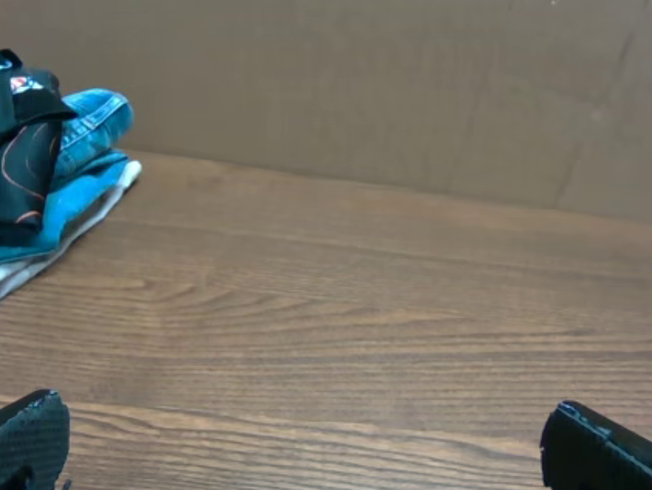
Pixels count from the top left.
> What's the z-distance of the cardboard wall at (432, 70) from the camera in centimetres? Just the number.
56.5
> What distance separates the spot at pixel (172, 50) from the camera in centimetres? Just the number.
54.6
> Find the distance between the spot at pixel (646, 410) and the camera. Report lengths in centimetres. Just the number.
36.3
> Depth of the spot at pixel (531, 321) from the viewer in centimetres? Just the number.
43.3
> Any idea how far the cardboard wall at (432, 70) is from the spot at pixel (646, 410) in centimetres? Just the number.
38.8
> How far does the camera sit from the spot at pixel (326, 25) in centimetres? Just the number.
53.6
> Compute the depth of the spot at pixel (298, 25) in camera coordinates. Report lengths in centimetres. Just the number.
53.5
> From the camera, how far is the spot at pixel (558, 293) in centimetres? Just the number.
47.9
